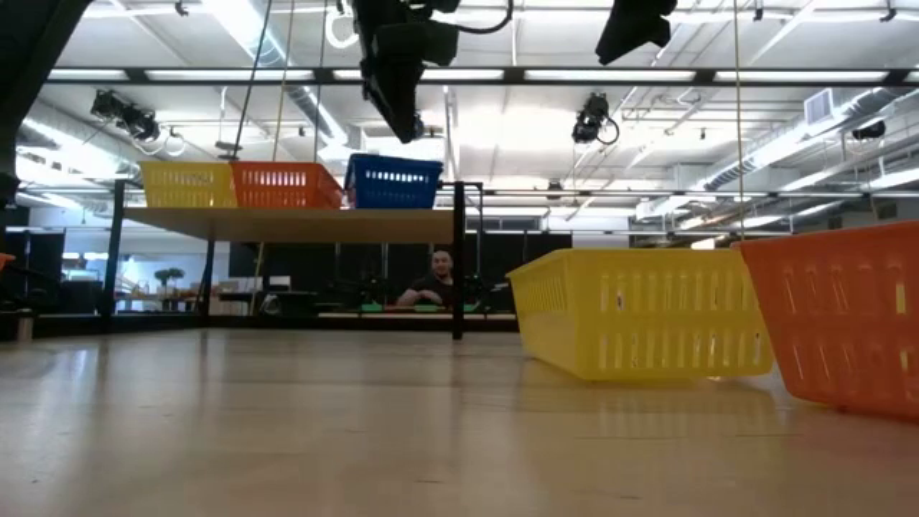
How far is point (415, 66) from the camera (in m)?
0.499
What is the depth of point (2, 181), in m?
0.407
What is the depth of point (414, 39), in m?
0.454
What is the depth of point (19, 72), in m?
0.396
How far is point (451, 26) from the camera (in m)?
0.534
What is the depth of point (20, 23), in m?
0.396
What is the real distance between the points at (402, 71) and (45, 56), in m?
0.320
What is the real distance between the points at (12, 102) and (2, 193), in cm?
7.9
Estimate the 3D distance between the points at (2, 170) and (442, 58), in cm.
43.7
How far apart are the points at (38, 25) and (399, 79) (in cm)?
31.7
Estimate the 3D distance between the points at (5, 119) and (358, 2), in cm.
34.1
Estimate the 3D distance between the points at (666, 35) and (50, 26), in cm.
65.9
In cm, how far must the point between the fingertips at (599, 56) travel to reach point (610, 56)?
1.7
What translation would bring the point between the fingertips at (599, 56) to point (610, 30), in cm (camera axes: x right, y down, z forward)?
0.6, -1.9, -2.7
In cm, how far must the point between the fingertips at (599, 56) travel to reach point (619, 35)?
3.6
